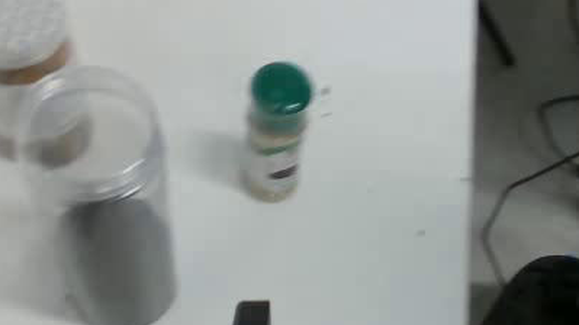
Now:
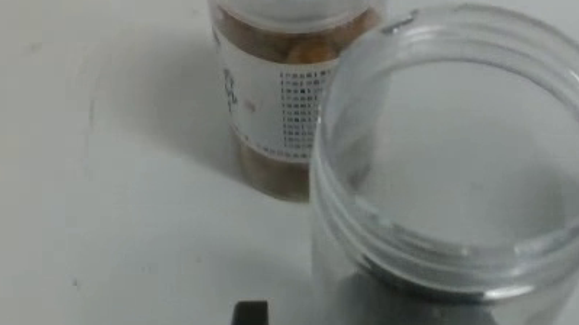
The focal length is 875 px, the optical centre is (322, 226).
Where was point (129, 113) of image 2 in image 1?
out of view
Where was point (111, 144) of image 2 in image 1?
out of view
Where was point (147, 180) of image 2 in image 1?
out of view
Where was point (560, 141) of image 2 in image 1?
[132, 131]
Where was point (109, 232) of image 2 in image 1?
out of view
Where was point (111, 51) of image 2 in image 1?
out of view
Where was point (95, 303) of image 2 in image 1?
out of view
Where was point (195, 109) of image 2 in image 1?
out of view
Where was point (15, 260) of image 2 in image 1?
out of view
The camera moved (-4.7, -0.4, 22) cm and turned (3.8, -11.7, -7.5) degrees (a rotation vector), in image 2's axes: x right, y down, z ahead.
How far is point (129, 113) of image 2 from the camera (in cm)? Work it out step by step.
Match in image 1: out of view, so can't triangulate
Depth ≈ 39.8 cm
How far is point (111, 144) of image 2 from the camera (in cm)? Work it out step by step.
Match in image 1: out of view, so can't triangulate
Depth ≈ 39.0 cm
